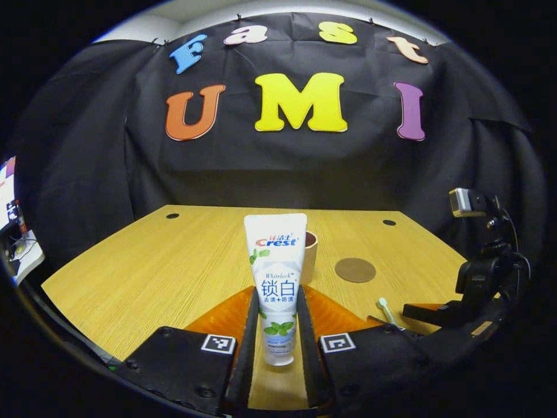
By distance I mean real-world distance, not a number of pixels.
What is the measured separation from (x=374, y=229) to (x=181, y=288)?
570 mm

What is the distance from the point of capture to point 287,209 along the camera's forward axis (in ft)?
2.380

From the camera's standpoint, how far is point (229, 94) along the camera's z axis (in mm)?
590

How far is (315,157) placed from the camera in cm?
64.4

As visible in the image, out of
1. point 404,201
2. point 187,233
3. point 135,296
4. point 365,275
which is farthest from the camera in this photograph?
point 404,201

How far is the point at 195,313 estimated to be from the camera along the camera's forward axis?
0.770 feet

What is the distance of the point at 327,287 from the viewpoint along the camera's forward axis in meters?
0.312

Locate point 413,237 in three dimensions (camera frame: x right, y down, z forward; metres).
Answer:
(0.438, 0.100, 0.480)

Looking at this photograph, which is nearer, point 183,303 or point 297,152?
point 183,303

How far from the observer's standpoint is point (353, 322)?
8.1 cm

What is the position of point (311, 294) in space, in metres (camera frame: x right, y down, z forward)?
(0.025, 0.073, 0.125)

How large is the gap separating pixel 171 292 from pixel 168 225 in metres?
0.350

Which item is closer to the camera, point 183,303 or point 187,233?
point 183,303

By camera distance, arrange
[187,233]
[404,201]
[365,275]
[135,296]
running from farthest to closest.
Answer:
1. [404,201]
2. [187,233]
3. [365,275]
4. [135,296]

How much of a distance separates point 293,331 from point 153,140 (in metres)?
0.903

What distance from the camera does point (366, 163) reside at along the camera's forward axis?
0.639 m

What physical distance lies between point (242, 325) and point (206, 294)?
24.8cm

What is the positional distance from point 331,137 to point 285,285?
0.638m

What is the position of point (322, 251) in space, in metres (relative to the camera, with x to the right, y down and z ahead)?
(0.107, 0.117, 0.434)

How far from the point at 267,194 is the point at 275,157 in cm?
16.8

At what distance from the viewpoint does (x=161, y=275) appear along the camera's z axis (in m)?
0.311

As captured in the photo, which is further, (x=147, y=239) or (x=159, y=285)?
(x=147, y=239)

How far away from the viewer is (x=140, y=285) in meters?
0.265
